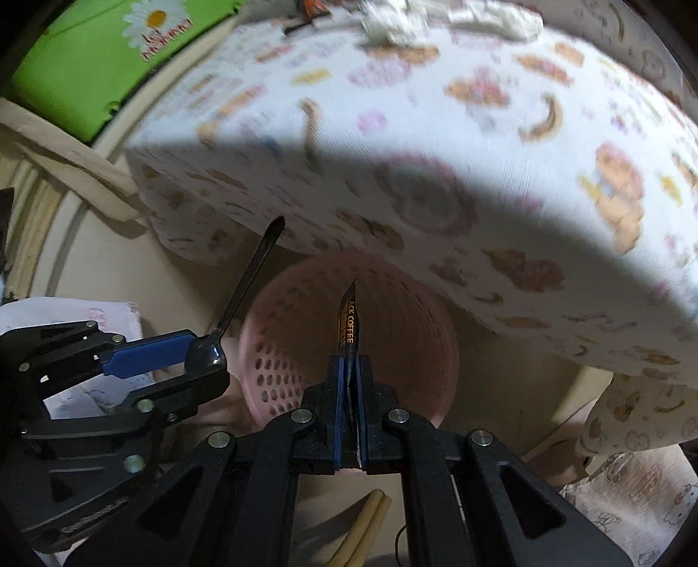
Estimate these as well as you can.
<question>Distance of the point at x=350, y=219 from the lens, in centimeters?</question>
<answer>Approximately 12.5 cm</answer>
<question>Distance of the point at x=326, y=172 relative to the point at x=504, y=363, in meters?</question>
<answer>Approximately 0.448 m</answer>
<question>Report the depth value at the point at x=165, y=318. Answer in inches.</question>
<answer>Approximately 15.8 in</answer>
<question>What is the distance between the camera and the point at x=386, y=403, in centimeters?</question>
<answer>Approximately 9.1 cm</answer>
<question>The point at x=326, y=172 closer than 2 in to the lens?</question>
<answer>No</answer>
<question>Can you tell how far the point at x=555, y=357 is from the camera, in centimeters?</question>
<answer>Approximately 36.9 cm</answer>
